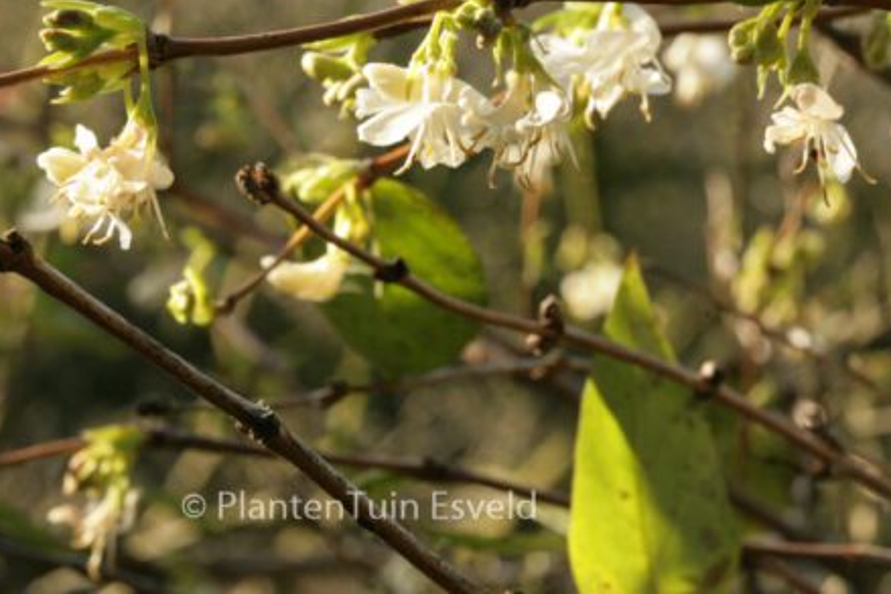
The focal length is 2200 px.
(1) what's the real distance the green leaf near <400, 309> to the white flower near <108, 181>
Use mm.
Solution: 91 millimetres
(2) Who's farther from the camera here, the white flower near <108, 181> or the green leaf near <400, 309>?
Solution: the green leaf
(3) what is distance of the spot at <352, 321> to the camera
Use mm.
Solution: 405 millimetres
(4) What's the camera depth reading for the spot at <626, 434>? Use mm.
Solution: 370 millimetres
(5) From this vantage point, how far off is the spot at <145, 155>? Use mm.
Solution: 324 millimetres
